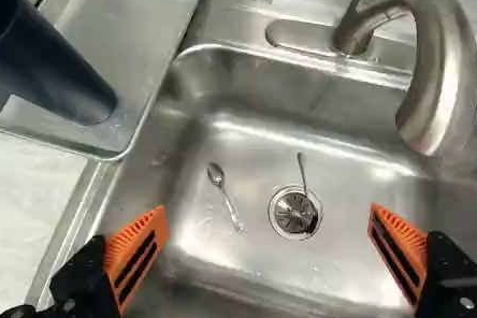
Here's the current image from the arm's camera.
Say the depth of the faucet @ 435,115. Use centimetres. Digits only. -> 17.4
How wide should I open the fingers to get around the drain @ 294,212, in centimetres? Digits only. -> 10.9
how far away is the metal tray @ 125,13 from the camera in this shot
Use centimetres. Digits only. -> 42.2
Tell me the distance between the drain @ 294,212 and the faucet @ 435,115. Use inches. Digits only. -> 16.0
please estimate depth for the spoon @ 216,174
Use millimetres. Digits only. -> 553
